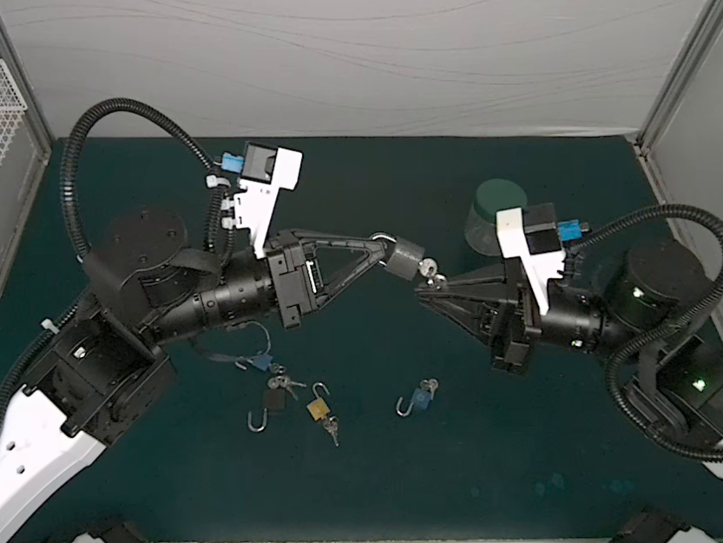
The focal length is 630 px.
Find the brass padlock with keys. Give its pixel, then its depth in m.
(318, 410), 0.892 m
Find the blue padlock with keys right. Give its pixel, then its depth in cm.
(422, 396), 90.3 cm
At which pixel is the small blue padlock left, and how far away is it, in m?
(262, 361), 0.940 m
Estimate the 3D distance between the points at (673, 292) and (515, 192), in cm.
55.4
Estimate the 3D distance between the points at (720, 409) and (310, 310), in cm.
32.9
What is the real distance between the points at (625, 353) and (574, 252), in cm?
8.8
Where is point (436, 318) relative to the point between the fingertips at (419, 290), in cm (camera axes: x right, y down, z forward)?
1.5, 2.5, -0.3
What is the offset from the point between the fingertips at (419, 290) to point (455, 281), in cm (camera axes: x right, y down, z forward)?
3.0, -1.0, -1.4
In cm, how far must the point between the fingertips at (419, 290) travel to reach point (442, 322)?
3.6
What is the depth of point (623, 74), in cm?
117.2
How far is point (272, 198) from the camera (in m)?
0.512
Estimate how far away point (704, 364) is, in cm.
52.0
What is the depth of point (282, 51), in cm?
111.0
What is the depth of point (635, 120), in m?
1.268
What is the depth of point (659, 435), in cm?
50.0
